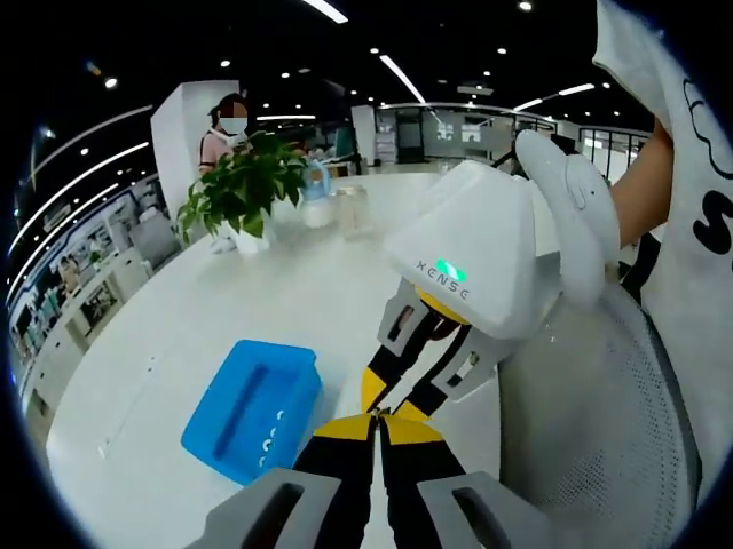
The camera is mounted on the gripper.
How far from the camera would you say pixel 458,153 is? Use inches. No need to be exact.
195

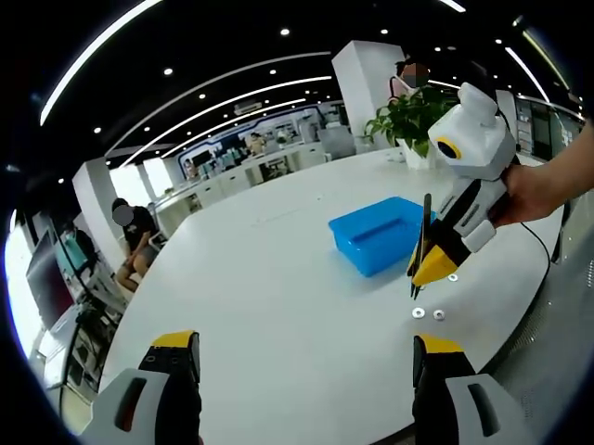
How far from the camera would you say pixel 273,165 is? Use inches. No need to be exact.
174

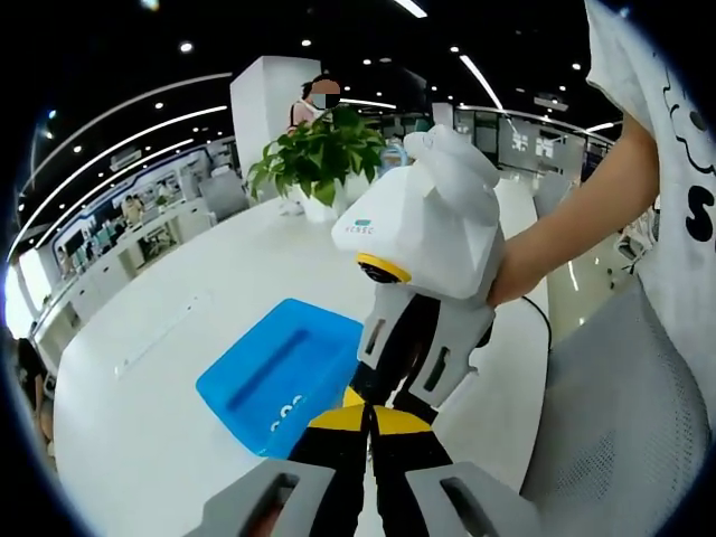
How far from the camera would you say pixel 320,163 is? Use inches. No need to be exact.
18

